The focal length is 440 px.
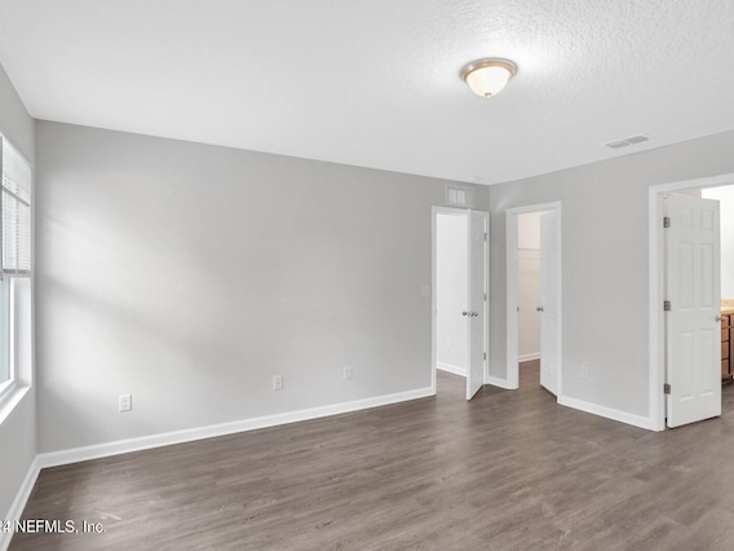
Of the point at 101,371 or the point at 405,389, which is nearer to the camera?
the point at 101,371

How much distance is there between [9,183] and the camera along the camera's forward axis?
2648 millimetres

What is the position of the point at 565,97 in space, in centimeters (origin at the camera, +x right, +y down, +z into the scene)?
(126, -113, 274)

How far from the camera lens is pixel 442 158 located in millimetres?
4186

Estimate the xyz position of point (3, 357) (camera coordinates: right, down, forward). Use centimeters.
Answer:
(-226, 51, 276)

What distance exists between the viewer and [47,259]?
3.20m

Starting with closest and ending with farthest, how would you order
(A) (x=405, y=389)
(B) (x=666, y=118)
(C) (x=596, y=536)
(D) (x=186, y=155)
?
1. (C) (x=596, y=536)
2. (B) (x=666, y=118)
3. (D) (x=186, y=155)
4. (A) (x=405, y=389)

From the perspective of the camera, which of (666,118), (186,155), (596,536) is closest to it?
(596,536)

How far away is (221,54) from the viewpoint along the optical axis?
225 centimetres

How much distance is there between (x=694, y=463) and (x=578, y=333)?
1.56 metres

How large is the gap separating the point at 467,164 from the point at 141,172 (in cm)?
298

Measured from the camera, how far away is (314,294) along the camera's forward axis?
4.26 m

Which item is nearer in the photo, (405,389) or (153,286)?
(153,286)

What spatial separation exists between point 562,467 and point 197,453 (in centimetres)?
273

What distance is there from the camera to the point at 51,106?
9.66 feet

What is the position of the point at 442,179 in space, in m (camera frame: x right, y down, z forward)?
(0.88, -1.12, 5.05)

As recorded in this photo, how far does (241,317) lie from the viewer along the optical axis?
3.88 m

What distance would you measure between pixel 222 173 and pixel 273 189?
458mm

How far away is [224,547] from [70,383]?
188 centimetres

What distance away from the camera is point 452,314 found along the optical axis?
6.29m

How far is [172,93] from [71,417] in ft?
8.01

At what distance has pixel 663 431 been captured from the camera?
12.3 feet

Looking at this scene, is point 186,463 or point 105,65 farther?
point 186,463
